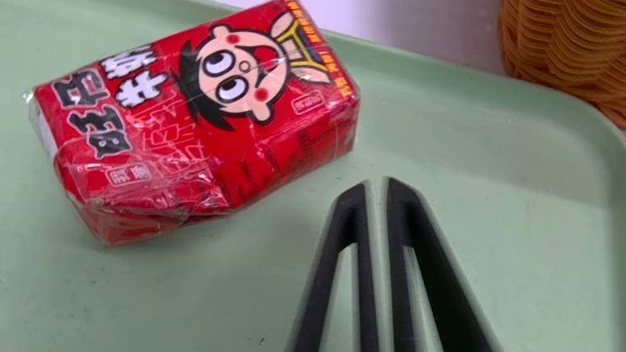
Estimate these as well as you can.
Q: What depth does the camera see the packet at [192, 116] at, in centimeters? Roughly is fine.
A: 16 centimeters
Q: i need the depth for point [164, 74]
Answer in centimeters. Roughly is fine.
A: 16 centimeters
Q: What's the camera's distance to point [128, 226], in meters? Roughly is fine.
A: 0.15 meters
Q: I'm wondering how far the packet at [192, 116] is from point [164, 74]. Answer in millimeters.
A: 15 millimeters
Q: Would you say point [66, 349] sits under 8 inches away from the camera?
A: Yep
